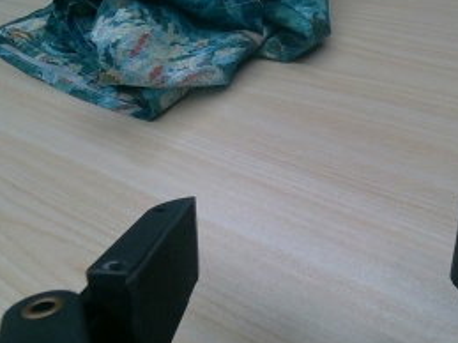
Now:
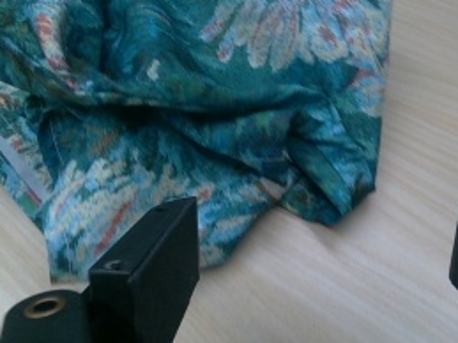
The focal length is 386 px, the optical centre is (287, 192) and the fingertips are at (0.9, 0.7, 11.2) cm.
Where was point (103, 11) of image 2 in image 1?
out of view
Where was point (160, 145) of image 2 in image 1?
[162, 11]
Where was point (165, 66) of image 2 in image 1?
out of view
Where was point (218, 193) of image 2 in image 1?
[211, 42]
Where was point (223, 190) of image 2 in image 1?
[215, 40]
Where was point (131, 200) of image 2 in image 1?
[149, 34]
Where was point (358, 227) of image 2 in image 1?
[324, 60]
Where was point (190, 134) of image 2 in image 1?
out of view
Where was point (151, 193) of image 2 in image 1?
[162, 35]
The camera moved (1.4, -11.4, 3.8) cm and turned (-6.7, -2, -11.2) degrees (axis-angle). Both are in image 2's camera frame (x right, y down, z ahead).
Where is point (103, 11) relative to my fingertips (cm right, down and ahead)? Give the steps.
Match in image 1: out of view, so can't triangulate
Estimated depth ≈ 17.0 cm
Right of the camera ≈ -8.2 cm
Down from the camera ≈ -8.1 cm
From the fingertips = (right, down, depth) − fingertips = (-8.2, -8.1, 17.0) − (0.9, 0.7, 11.2) = (-9.1, -8.8, 5.8) cm
Is that point where the fingertips would close? no
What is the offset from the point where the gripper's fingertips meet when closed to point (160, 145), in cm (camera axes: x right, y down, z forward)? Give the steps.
Match in image 1: (162, 11)
Lens distortion: small
Without the rotation = (162, 11) rotated by (6.7, 2, 11.2) degrees = (213, -67)
Disparity in y = -67 − 145 = -212 px
Pixels from centre = -67 − 192 = -259 px
Depth = (focal length × move down − pixels from centre × move ahead) ÷ disparity = (386 × (-11.4) − (-259) × 3.8) ÷ (-212) = (-4400.4 − (-984.2)) ÷ (-212) = -3416.2 ÷ (-212) = 16.1 cm
Right of the camera = (x − centre x) × depth ÷ focal length = (160 − 287) × 16.1 ÷ 386 = -5.3 cm
Down from the camera = (y − centre y) × depth ÷ focal length = (145 − 192) × 16.1 ÷ 386 = -2.0 cm
From the fingertips = (right, down, depth) − fingertips = (-5.3, -2.0, 16.1) − (0.9, 0.7, 11.2) = (-6.2, -2.7, 4.9) cm
Is that point where the fingertips would close? no
